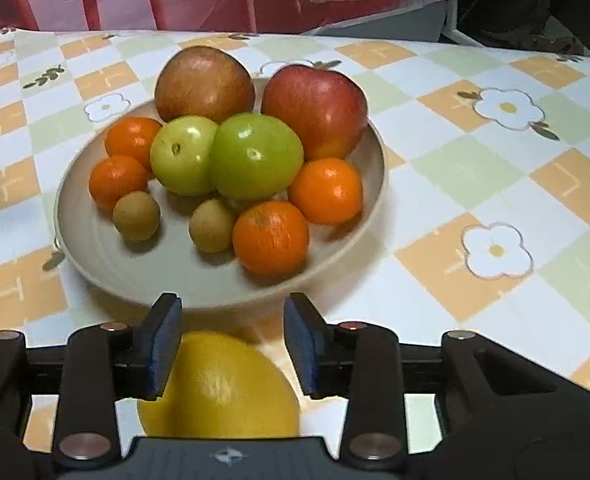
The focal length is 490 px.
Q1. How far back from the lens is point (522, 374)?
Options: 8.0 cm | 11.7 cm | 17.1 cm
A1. 8.0 cm

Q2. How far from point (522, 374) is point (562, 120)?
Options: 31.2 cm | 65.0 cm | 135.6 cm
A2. 31.2 cm

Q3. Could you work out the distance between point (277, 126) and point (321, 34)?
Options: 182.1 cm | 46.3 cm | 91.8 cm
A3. 91.8 cm

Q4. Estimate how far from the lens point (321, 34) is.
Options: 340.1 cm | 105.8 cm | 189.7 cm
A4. 105.8 cm

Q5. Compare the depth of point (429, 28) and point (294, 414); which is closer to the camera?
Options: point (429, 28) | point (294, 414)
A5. point (294, 414)

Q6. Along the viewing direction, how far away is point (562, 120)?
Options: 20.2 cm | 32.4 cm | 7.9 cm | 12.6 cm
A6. 32.4 cm

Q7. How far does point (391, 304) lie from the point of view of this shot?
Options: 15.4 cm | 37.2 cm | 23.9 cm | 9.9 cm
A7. 23.9 cm

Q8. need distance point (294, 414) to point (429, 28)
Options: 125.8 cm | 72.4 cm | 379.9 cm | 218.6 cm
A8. 125.8 cm

